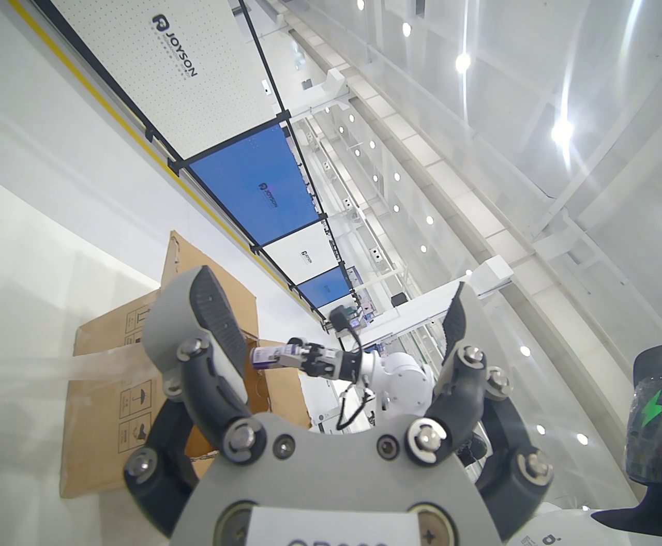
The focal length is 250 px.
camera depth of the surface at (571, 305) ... 443.8 cm
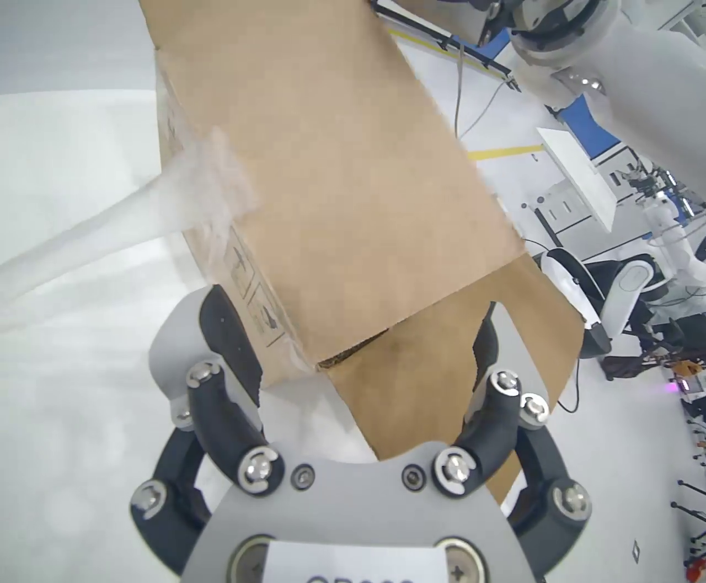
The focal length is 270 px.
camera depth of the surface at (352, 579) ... 4.2 cm
